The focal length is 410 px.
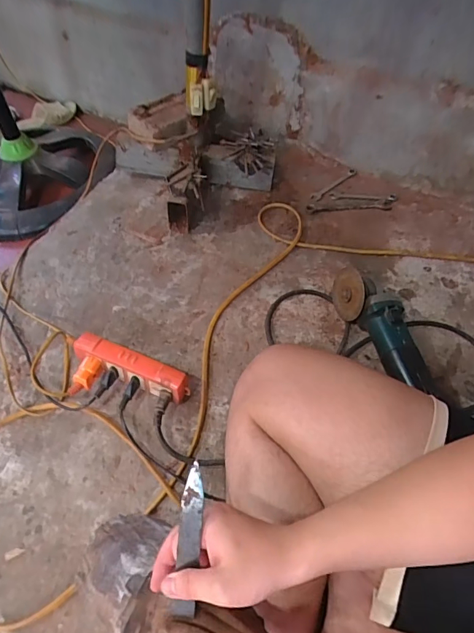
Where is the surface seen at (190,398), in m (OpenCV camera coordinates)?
(-0.076, 0.134, 0.676)

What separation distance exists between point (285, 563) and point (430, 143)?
0.845m

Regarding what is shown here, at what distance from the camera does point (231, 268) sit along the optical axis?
819 millimetres

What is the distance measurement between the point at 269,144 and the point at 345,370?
562 mm

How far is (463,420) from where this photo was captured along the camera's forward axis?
66.2 centimetres

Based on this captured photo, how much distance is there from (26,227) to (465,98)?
0.945 metres

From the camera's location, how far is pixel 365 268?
836 millimetres

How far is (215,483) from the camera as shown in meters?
0.607

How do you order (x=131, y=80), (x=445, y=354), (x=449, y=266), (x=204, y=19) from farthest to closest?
1. (x=131, y=80)
2. (x=449, y=266)
3. (x=445, y=354)
4. (x=204, y=19)

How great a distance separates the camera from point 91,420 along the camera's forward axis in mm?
645

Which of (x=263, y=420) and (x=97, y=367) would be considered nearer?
(x=263, y=420)

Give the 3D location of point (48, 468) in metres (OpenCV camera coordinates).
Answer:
(-0.275, 0.222, 0.604)

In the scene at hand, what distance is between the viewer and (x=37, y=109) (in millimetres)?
1098

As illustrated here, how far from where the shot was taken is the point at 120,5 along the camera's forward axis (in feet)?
2.685

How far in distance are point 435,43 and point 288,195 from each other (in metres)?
0.383

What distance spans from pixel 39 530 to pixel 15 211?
0.674 m

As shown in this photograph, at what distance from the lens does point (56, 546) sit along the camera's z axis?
554mm

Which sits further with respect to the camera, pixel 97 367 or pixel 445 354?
pixel 445 354

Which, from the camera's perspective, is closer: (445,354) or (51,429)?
(51,429)

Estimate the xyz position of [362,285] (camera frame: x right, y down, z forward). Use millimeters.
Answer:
(216, -53, 712)

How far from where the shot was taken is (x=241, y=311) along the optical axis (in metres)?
0.777

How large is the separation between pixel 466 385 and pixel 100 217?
0.764 metres

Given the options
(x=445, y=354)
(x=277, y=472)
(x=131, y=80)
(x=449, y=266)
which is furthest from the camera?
(x=131, y=80)
